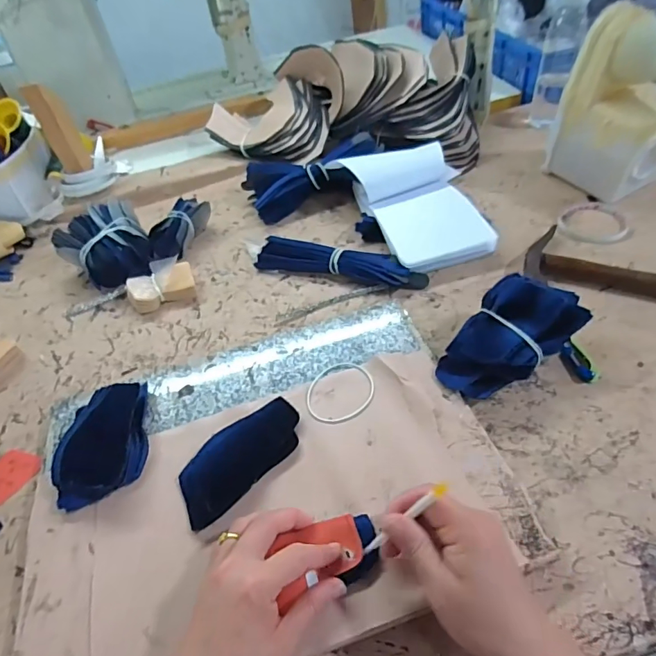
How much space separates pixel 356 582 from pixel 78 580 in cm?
21.9

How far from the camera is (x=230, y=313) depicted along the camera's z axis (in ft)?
1.919

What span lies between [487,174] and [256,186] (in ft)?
1.184

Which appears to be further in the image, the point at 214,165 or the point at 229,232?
the point at 214,165

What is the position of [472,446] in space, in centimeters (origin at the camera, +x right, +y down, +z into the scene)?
(12.6, 10.3, 40.4)

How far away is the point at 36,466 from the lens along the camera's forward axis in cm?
46.1

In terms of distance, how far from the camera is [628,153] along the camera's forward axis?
22.68 inches

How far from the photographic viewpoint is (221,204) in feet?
2.465

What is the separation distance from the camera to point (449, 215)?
0.615 meters

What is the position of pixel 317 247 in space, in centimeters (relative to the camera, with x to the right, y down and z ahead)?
(-1.4, -10.5, 60.8)

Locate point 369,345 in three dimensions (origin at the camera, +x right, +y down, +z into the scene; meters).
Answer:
(0.045, 0.019, 0.500)

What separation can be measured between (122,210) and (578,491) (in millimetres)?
638

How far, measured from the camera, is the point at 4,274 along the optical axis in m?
0.691

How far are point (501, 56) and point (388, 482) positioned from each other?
908 millimetres

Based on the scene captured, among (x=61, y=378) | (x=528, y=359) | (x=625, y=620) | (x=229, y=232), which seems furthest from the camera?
(x=229, y=232)

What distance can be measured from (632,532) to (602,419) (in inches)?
4.07

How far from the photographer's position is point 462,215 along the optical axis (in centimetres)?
61.3

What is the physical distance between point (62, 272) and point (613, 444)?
28.52 inches

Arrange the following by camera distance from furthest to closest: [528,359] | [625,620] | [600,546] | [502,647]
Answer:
[528,359]
[600,546]
[625,620]
[502,647]

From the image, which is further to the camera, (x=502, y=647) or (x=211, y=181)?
(x=211, y=181)

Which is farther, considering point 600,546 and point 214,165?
point 214,165

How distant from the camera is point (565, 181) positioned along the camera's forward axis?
2.244ft

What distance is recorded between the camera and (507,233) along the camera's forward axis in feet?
2.069
